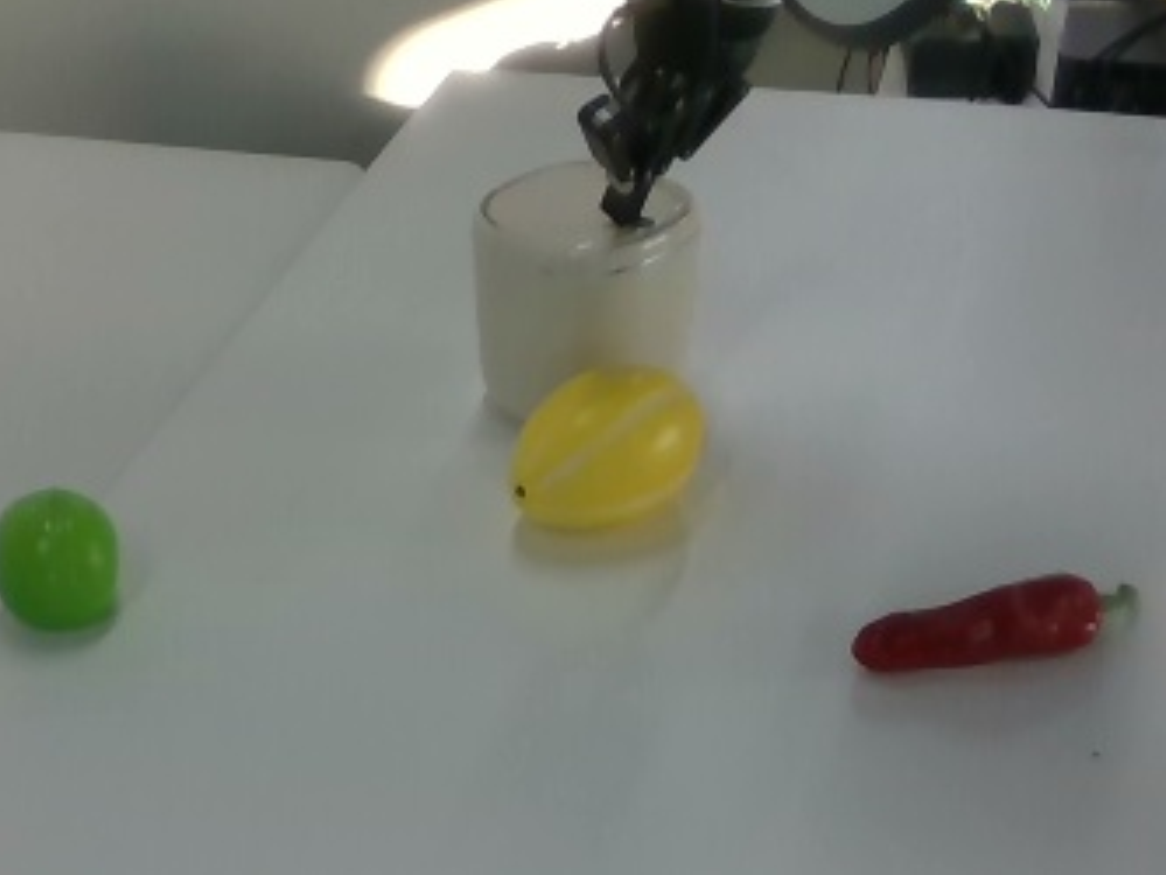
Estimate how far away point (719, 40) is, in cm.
118.9
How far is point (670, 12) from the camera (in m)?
1.190
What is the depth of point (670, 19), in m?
1.191
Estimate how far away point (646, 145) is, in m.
1.269
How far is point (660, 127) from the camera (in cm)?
125.4
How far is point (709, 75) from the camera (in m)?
1.207
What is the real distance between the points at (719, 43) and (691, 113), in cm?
7.5
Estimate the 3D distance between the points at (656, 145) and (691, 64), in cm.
6.8
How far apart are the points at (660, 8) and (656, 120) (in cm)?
7.6
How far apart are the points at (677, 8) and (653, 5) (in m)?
0.018
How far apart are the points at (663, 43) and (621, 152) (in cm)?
7.2
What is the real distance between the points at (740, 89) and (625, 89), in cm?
9.6
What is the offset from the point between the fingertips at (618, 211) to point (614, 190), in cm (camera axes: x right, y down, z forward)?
-0.5, -0.8, -2.4
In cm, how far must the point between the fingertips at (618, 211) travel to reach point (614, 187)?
2.8
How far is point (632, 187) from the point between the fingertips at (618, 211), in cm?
3.0
